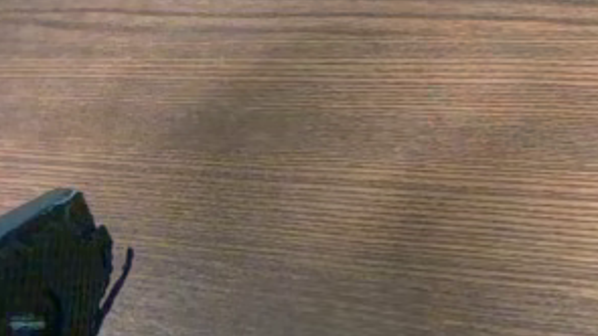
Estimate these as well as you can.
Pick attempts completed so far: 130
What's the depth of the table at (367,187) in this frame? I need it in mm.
252
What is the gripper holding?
No held object can be made out in the photo.
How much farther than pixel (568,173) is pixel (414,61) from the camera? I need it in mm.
50
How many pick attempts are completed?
130 pick attempts
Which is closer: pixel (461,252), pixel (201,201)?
pixel (461,252)
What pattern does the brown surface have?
Wood grain lines
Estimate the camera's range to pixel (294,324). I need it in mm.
236
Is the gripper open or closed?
It's not clear, because only a dark part at the lower left edge is in view.
